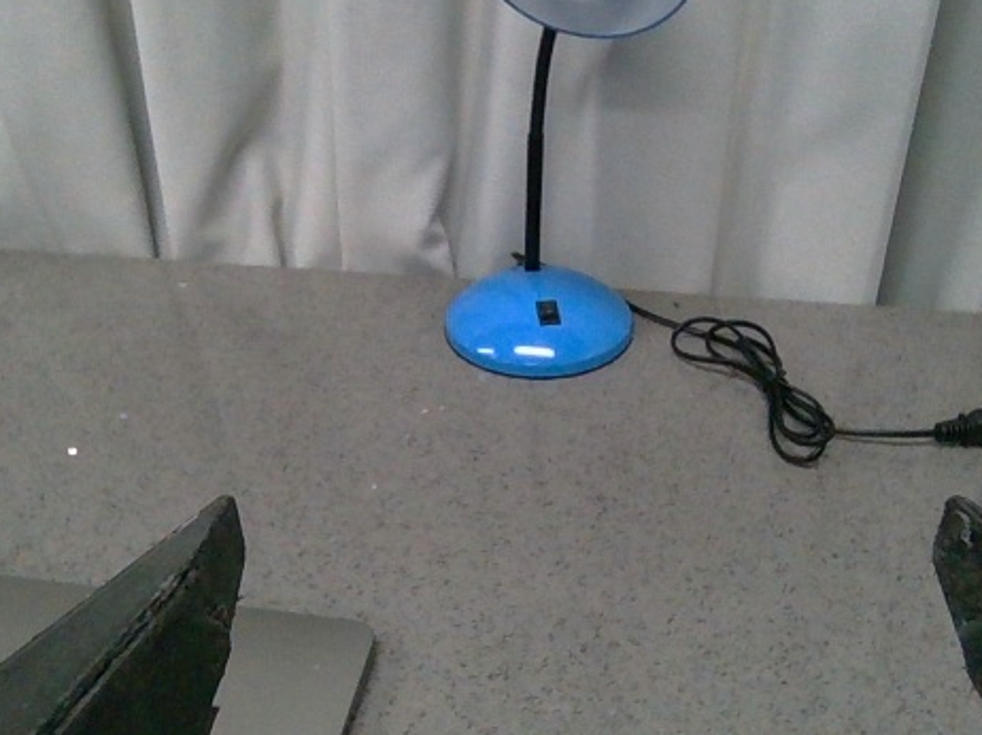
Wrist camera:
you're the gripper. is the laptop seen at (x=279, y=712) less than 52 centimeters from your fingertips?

Yes.

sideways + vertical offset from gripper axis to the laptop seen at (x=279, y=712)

10.0 centimeters to the left and 24.0 centimeters down.

